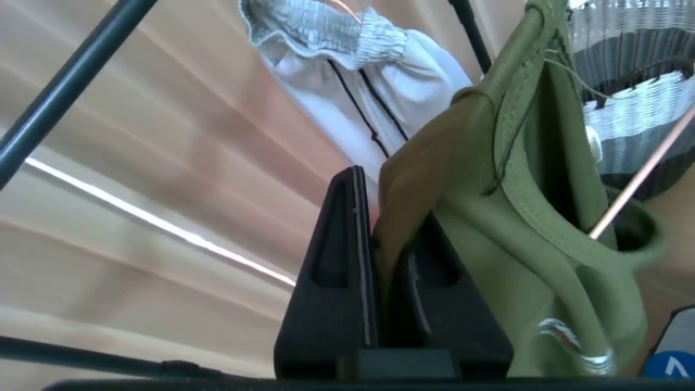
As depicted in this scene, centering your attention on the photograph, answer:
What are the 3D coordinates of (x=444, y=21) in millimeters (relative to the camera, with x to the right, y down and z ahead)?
(261, -445, 899)

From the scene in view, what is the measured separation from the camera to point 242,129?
723 millimetres

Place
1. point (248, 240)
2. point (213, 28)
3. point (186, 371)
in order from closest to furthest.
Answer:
point (186, 371) → point (213, 28) → point (248, 240)

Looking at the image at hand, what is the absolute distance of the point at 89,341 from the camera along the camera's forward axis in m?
0.675

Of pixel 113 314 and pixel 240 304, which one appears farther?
pixel 240 304

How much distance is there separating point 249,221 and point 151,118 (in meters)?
0.300

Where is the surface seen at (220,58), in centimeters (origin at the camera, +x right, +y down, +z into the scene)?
(-22.7, -25.4, 65.4)

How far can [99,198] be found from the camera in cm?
59.9

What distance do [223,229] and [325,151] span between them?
303 millimetres

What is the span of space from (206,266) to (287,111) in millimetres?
386

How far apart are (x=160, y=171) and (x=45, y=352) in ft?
1.194

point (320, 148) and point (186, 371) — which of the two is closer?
point (186, 371)

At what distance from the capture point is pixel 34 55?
1.631 feet

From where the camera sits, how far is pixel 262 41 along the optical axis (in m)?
0.452

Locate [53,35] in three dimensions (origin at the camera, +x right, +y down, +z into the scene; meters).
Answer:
(-0.411, -0.226, 0.497)

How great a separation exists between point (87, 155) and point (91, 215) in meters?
0.107

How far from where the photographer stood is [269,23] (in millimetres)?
440

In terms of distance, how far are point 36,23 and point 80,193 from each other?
0.255 metres

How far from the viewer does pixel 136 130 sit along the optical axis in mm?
605

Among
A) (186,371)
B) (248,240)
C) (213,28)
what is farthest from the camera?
(248,240)

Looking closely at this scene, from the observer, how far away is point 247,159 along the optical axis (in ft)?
2.410

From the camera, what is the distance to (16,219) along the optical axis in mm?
548

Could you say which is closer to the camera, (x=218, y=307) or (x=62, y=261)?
(x=62, y=261)
